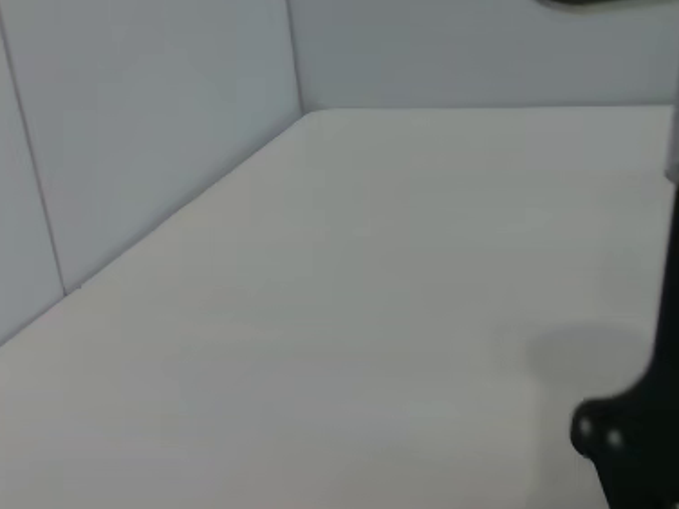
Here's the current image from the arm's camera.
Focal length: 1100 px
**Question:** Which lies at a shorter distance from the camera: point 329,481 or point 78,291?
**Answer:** point 329,481

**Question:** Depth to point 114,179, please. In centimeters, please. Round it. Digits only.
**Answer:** 73

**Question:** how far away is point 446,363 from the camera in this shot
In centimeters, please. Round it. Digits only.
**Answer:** 57

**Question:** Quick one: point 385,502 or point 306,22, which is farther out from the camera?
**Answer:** point 306,22

